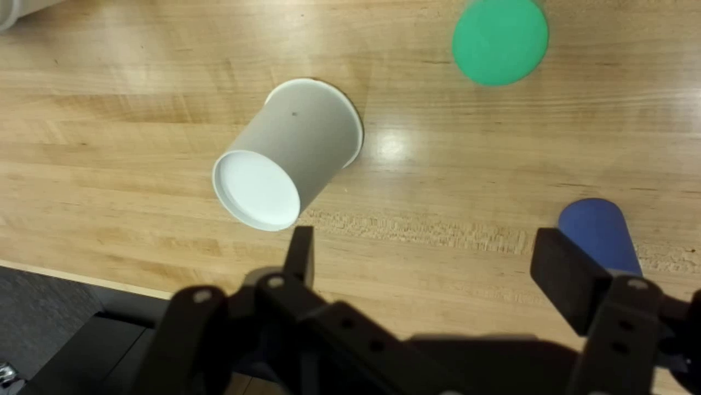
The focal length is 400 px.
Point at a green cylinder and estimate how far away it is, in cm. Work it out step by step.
Location: (500, 41)
Edge pixels: (451, 43), (547, 43)
Size in pixels = 547 − 451 = 96 px
Actual size ≈ 3.7 cm
Distance = focal length × actual size ÷ size in pixels = 400 × 3.7 ÷ 96 = 15.4 cm
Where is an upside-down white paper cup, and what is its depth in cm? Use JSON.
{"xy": [284, 147], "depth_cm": 22.8}
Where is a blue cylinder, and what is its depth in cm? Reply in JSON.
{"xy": [597, 233], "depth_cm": 23.5}
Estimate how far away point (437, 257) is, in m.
0.33
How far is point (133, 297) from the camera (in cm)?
250.9
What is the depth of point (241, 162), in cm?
22.9
